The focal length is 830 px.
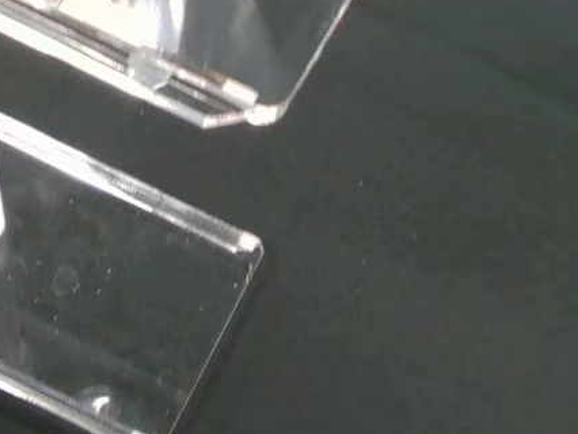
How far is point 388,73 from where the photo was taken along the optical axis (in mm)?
406

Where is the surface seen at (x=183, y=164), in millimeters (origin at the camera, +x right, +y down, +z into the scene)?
(-45, -22, 353)

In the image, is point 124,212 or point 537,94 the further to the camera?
point 537,94

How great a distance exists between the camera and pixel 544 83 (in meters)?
0.427

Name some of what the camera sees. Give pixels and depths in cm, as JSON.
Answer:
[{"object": "base plate", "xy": [107, 335], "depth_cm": 30.6}, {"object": "shelf", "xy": [257, 64], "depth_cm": 14.6}]

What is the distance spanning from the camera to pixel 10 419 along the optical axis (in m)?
0.284

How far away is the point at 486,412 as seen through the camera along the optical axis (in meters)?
0.326

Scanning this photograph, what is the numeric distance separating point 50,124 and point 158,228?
0.067 m

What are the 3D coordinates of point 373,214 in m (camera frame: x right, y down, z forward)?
(0.037, -0.001, 0.362)

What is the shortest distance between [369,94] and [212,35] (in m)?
0.256

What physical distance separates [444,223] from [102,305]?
0.153 metres

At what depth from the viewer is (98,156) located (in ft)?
1.132

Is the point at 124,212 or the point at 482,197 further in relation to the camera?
the point at 482,197

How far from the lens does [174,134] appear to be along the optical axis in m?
0.360

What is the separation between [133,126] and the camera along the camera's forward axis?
14.04 inches

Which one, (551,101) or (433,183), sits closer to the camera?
(433,183)

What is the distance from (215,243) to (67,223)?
2.34 inches

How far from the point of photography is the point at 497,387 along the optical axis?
1.092ft
